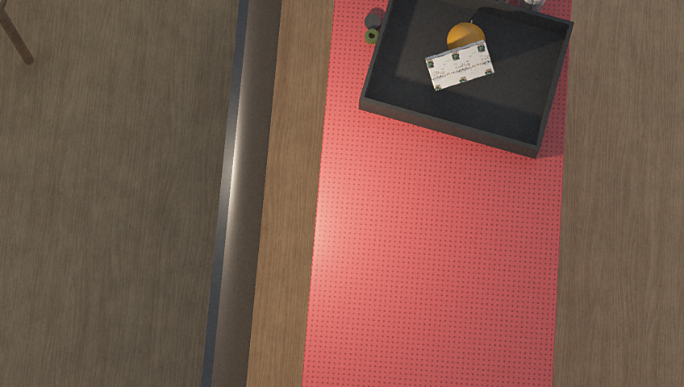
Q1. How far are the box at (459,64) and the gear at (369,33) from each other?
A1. About 0.24 m.

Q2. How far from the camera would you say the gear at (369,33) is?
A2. About 3.48 m.

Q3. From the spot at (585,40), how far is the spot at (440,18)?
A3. About 0.98 m.

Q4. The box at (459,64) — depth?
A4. About 3.35 m.

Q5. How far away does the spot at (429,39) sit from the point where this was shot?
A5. About 3.49 m.

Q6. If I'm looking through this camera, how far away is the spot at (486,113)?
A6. About 3.46 m.

